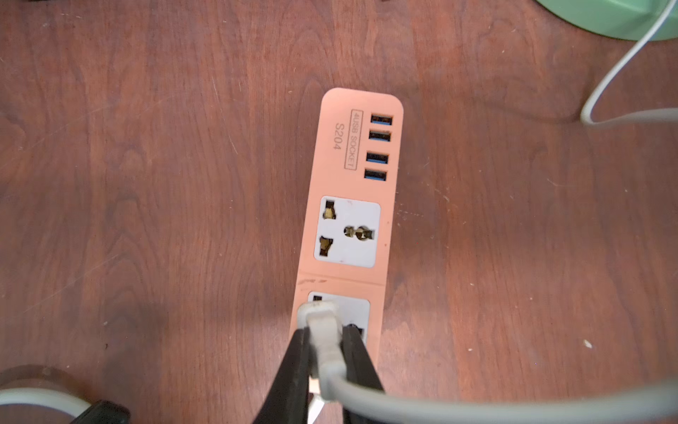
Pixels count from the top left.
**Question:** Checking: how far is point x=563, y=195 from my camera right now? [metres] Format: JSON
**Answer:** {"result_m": 0.17}

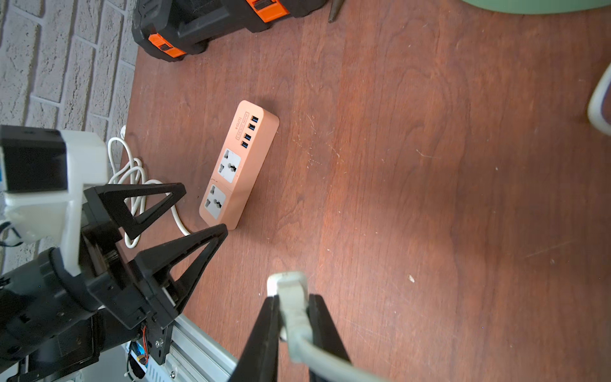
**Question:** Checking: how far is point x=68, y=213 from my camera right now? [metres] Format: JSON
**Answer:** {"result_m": 0.15}

